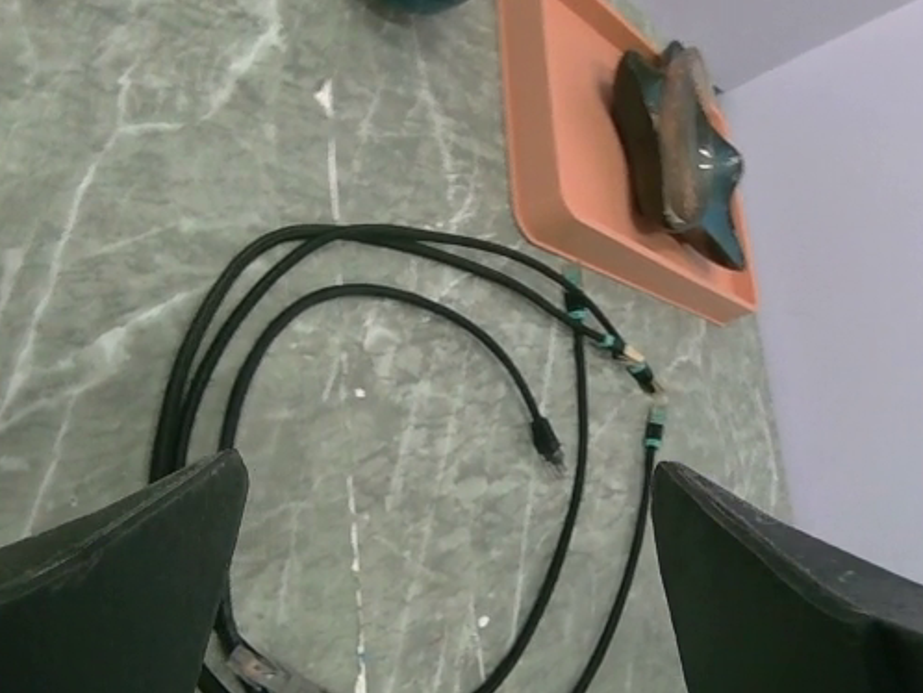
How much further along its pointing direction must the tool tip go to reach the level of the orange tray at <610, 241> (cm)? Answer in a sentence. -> To be level with the orange tray at <610, 241>, the gripper must still advance 33.4 cm.
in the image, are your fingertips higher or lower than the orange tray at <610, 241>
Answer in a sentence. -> The fingertips are lower in the image.
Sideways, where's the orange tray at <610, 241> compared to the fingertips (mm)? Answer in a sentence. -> The off-center distance of the orange tray at <610, 241> from the gripper centerline is 100 mm to the right.
